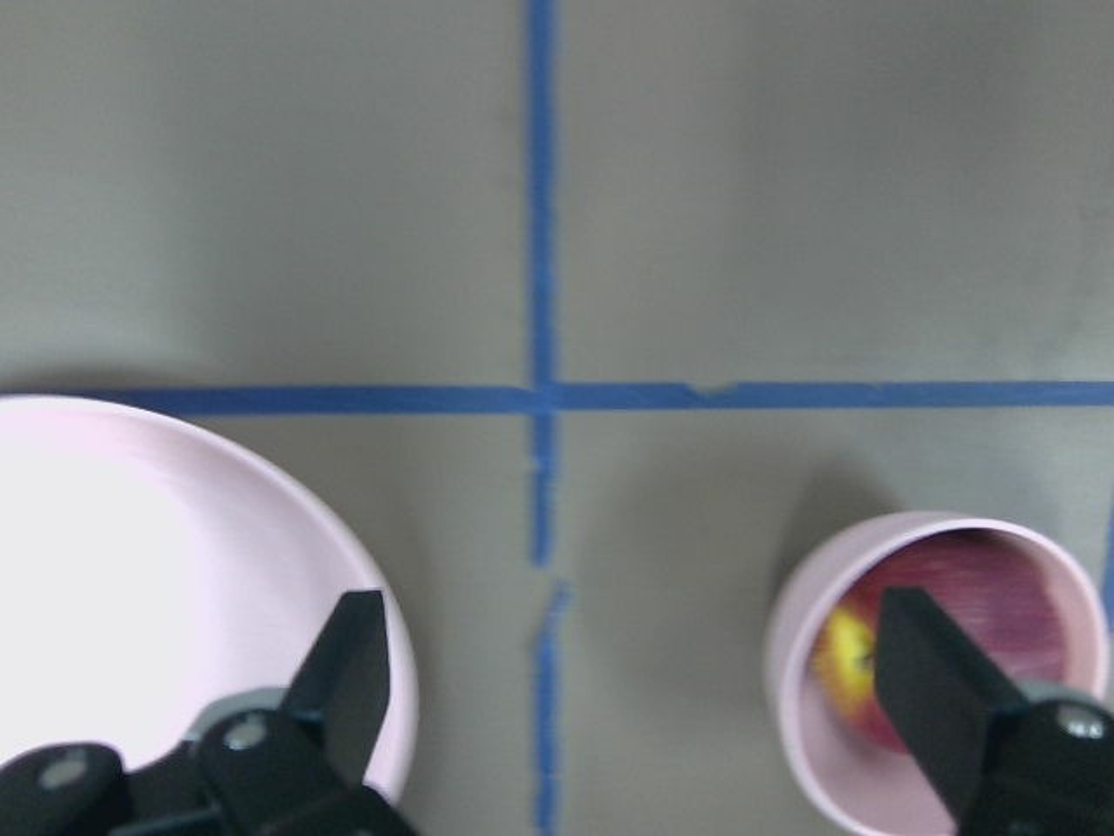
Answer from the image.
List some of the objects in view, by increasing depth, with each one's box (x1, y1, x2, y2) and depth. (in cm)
light pink plate: [0, 397, 418, 799], 27.4 cm
red apple: [811, 531, 1065, 751], 27.6 cm
pink cup: [766, 512, 1109, 836], 29.2 cm

